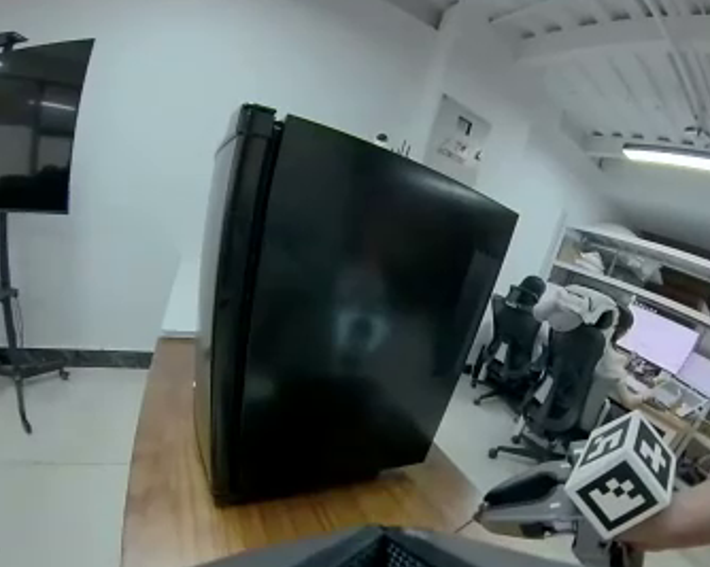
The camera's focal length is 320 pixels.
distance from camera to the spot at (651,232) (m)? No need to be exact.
~3.48 m

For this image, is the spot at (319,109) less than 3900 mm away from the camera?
yep

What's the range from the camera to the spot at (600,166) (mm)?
~3202 mm

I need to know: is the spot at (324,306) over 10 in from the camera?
yep

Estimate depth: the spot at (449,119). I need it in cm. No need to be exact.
~214 cm

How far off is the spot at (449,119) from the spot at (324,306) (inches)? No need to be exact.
~88 in

